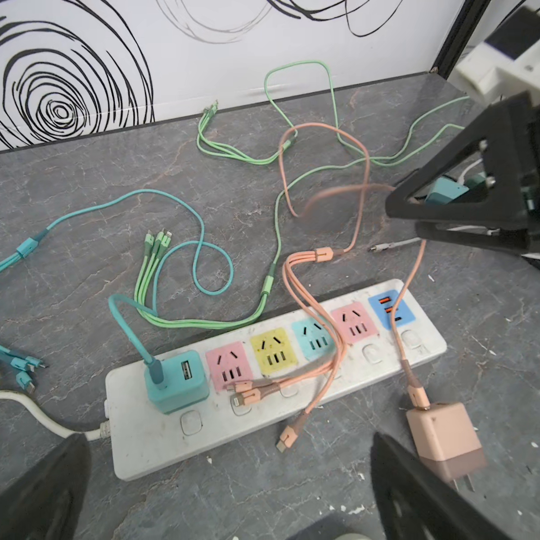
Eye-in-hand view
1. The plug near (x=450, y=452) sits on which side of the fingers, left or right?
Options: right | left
right
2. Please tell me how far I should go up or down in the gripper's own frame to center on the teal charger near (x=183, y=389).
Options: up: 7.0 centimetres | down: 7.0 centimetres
down: 7.0 centimetres
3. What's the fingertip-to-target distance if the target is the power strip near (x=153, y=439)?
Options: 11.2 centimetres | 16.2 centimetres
16.2 centimetres
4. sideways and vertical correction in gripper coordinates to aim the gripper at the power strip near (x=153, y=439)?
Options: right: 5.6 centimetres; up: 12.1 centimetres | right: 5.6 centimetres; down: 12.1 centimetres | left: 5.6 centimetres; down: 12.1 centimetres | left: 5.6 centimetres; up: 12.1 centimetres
left: 5.6 centimetres; down: 12.1 centimetres
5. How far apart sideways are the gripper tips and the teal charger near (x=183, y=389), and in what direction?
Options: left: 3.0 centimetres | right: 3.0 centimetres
left: 3.0 centimetres
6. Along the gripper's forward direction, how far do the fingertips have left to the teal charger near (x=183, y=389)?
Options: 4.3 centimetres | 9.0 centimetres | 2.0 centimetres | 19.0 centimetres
9.0 centimetres
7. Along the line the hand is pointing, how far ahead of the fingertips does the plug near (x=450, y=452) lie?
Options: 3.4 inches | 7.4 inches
3.4 inches
